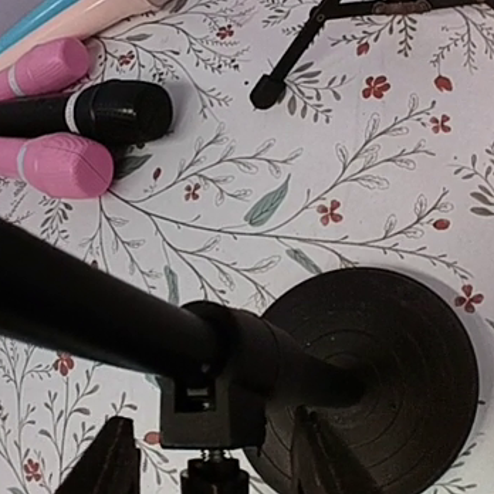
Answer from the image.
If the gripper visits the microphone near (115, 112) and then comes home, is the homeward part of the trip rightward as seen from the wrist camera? yes
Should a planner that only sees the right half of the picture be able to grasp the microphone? no
